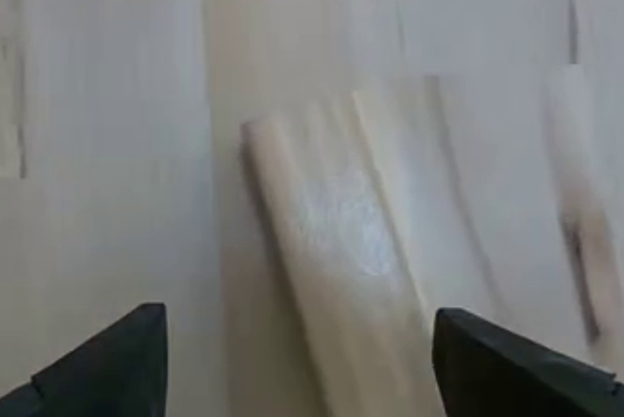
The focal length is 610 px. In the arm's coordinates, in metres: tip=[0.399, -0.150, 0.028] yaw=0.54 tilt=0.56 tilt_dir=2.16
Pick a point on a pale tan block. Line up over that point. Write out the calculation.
Pale tan block: pixel (362, 278)
Spot straight below the gripper: (298, 335)
Gap right in the picture ≈ 0.014 m
Gap up in the picture ≈ 0.012 m
Picture right, in the arm's axes = (cos(yaw), sin(yaw)) = (cos(0.54), sin(0.54)) = (0.858, 0.514)
Picture up, in the arm's axes = (-sin(yaw), cos(yaw)) = (-0.514, 0.858)
Move = gap right × picture right + gap up × picture up = 0.014 × (0.858, 0.514) + 0.012 × (-0.514, 0.858) = (0.006, 0.017) m
Goal = tip + move = (0.399, -0.150) + (0.006, 0.017) = (0.405, -0.133) m
Distance to move = √(0.006² + 0.017²) = 0.018 m
Lined up before moving (within 0.02 m)? 0.018 < 0.02, so yes
